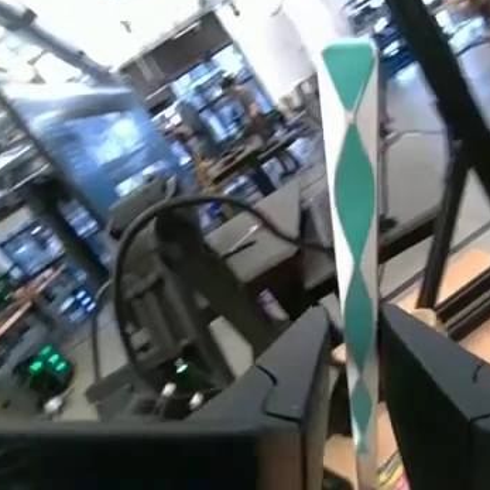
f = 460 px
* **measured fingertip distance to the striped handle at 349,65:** 5.9 cm
